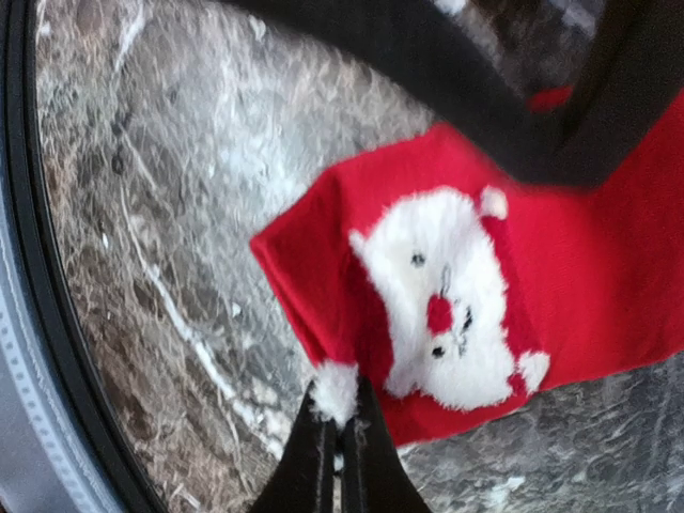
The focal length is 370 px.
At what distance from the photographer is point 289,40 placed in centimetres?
10.1

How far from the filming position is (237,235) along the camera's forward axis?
11.6cm

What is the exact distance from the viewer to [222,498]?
14.1cm

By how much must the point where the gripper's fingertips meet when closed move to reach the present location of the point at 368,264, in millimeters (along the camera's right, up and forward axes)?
(7, 28, 5)

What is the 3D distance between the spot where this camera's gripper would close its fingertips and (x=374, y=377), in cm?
1.2

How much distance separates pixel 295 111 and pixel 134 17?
0.10 meters

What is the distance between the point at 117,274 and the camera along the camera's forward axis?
137mm

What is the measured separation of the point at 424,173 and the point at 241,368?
90 millimetres

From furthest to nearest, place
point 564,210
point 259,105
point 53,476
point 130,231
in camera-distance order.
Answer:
point 53,476
point 130,231
point 259,105
point 564,210

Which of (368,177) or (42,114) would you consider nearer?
(368,177)

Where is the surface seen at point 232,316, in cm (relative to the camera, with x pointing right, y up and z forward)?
(-3.4, -2.0, 12.2)

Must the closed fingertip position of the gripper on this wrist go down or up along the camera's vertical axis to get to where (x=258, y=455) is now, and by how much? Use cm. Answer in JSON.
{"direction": "down", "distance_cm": 4.9}

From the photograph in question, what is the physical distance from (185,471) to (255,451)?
1.98 inches

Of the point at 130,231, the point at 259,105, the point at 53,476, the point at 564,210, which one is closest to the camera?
the point at 564,210

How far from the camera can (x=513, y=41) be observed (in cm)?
8.3

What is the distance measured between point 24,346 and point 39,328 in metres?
0.03

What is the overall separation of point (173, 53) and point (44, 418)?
0.24 m

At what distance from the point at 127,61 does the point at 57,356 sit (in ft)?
0.53

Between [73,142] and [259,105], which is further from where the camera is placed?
[73,142]

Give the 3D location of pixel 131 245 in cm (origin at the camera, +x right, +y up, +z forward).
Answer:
(-7.9, 0.5, 13.2)

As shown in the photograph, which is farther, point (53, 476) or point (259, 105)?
point (53, 476)

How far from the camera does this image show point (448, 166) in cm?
8.3

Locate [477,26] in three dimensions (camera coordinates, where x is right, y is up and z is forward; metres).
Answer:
(0.042, 0.066, 0.085)

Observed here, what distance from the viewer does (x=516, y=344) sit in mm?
85

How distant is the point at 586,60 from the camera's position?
7.7cm

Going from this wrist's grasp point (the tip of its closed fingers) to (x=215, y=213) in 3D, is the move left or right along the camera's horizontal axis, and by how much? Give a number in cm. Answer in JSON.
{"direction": "left", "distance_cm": 4.0}

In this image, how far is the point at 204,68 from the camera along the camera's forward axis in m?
0.11
